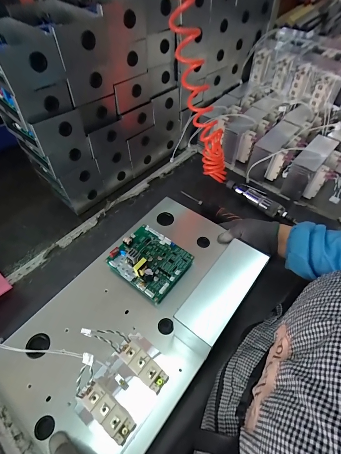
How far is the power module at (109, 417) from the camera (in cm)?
38.2
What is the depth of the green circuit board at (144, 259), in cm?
52.6
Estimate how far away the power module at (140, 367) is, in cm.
42.0
